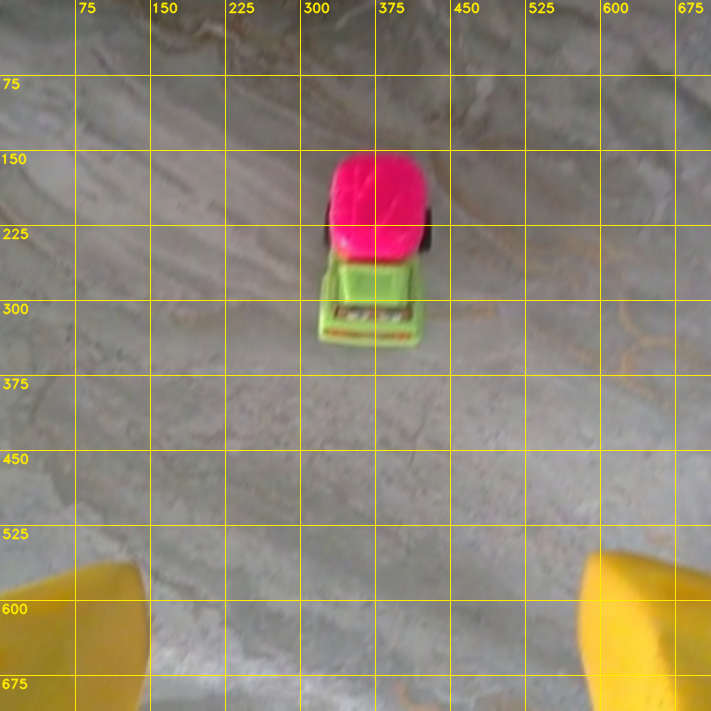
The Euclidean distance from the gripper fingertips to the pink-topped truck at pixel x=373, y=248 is 12 cm.
